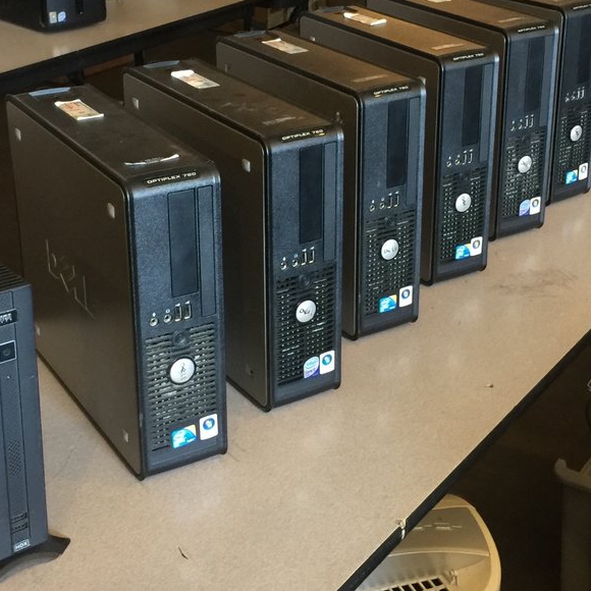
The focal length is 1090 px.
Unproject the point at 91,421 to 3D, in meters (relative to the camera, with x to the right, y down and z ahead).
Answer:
(-0.22, 0.14, 1.20)

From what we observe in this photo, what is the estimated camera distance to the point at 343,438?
1171 millimetres

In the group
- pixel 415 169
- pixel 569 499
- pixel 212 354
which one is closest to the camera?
pixel 212 354

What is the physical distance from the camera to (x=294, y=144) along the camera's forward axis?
108cm

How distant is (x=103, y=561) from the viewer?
3.30 feet

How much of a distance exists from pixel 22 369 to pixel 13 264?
81.9 inches

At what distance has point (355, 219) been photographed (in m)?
1.23

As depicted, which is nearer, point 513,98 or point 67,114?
point 67,114

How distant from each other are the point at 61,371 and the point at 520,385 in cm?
53

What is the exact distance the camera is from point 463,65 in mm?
1326

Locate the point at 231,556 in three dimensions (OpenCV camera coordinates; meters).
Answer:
(-0.06, 0.24, 1.01)

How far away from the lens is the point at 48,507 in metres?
1.07

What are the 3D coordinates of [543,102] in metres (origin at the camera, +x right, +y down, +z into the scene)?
(0.34, -0.27, 1.50)

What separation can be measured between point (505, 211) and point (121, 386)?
2.36 feet

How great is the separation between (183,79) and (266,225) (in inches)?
10.4

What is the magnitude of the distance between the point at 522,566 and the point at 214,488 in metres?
1.10

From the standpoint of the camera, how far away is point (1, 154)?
3.93m

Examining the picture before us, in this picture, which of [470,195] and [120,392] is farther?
[470,195]

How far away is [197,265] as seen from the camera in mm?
1014

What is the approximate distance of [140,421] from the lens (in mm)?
1066

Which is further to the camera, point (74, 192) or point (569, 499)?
point (569, 499)

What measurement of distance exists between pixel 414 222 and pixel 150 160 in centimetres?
39

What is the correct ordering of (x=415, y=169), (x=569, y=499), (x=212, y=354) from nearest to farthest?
(x=212, y=354), (x=415, y=169), (x=569, y=499)
